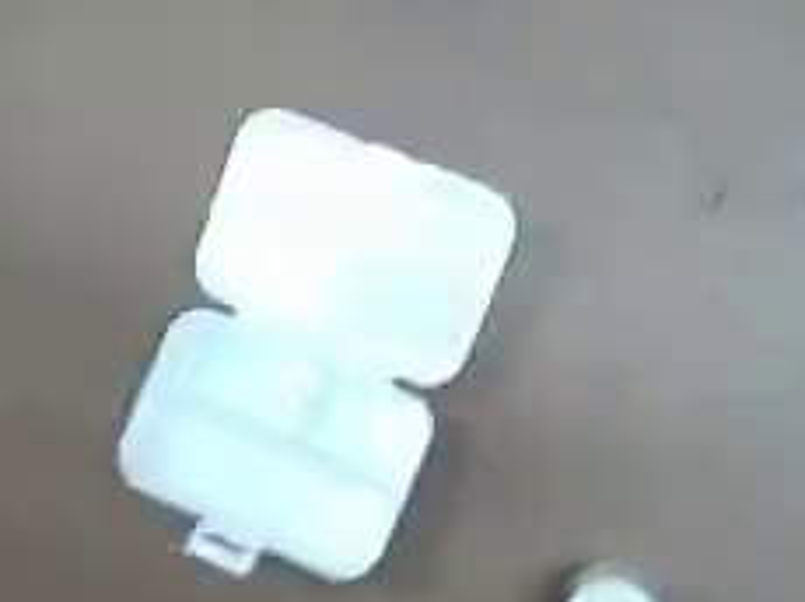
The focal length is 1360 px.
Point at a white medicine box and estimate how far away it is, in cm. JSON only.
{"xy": [351, 260], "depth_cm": 50.4}
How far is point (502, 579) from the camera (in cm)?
52.4
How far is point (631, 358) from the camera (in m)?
0.501
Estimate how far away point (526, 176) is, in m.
0.501
